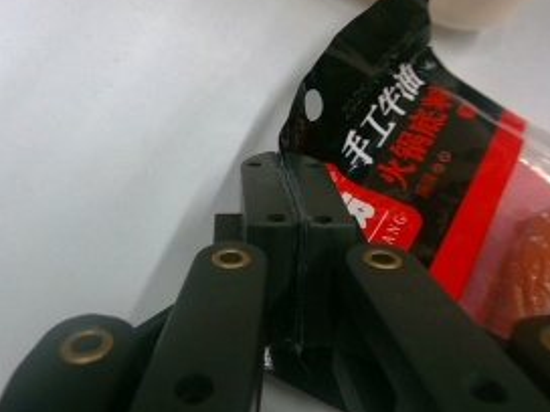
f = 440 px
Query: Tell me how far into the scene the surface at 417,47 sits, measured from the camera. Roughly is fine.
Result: About 5 in from the camera.
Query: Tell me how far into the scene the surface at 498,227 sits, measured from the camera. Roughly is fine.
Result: About 5 in from the camera.
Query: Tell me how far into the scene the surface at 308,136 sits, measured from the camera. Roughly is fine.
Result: About 4 in from the camera.
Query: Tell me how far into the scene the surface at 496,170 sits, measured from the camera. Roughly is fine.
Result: About 5 in from the camera.
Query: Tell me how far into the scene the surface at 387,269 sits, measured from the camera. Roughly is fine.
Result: About 3 in from the camera.
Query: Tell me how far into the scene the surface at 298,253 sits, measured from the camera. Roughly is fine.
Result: About 3 in from the camera.
